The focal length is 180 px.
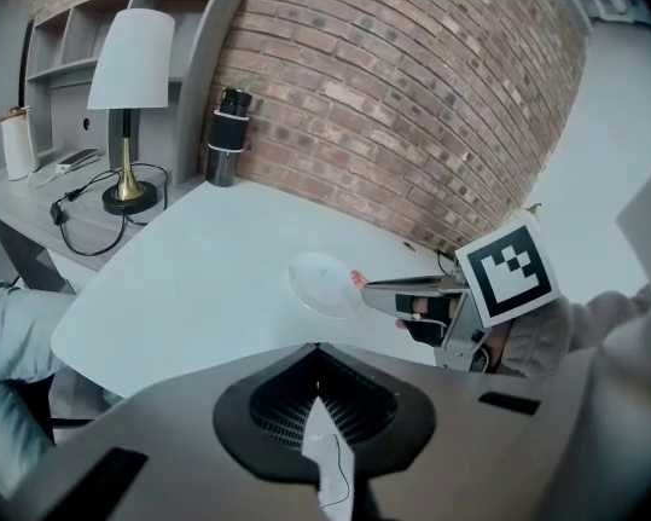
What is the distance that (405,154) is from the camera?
1.676 feet

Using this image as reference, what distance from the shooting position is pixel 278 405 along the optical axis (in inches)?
2.51

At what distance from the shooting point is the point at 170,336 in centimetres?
15.3

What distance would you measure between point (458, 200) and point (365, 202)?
1.298 ft

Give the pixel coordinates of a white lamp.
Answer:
[129, 94]

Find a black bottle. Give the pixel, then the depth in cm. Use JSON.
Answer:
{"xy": [225, 139], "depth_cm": 34.7}

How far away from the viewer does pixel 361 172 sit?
0.546 m

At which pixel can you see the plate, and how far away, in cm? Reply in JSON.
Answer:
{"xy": [325, 283], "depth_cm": 31.9}

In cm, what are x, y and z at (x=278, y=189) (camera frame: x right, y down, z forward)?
(-15.3, -23.4, 55.9)

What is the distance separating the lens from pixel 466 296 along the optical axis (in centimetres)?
11.9

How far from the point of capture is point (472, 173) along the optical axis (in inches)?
21.72

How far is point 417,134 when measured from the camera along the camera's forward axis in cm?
47.0

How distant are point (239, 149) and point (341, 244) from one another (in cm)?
36.0

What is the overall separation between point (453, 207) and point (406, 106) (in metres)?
0.430

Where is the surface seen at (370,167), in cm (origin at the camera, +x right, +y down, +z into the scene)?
(14.5, -29.7, 53.6)

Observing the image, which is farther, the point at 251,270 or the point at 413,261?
the point at 413,261

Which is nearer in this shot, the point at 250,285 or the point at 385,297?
the point at 385,297

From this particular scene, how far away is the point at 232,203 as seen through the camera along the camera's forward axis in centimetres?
39.4

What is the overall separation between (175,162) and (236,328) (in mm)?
450

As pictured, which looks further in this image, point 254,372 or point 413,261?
point 413,261
